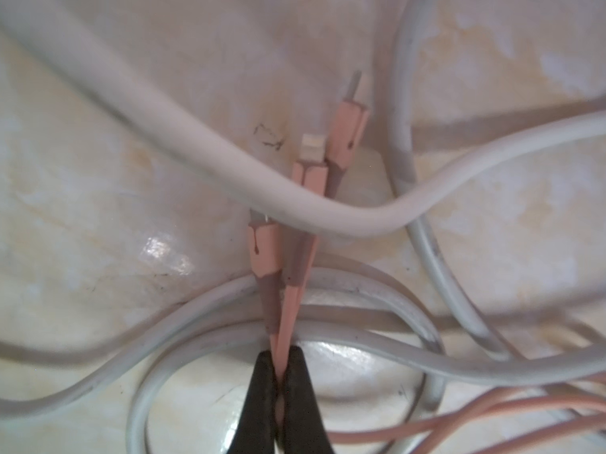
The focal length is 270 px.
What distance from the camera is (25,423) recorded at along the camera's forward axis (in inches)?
3.88

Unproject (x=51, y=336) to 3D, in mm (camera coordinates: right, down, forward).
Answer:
(-91, 37, 89)

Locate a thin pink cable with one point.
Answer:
[289, 313]

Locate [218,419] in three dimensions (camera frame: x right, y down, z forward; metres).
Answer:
(-0.035, 0.072, 0.108)

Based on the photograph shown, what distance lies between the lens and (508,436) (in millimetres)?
124

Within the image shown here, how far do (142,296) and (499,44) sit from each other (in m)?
0.13

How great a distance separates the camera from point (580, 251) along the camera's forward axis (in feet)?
0.33

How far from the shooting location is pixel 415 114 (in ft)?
0.26

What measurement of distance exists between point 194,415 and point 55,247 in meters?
0.08

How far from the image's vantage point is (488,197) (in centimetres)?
9.1

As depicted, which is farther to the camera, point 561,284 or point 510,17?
point 561,284

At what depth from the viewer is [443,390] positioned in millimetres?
113

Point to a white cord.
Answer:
(179, 140)

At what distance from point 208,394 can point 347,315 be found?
6.2cm

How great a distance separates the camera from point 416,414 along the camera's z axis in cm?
11.6

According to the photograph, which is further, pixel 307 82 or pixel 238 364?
pixel 238 364

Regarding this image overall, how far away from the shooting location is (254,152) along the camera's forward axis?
0.08 metres

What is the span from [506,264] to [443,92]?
5.9 centimetres
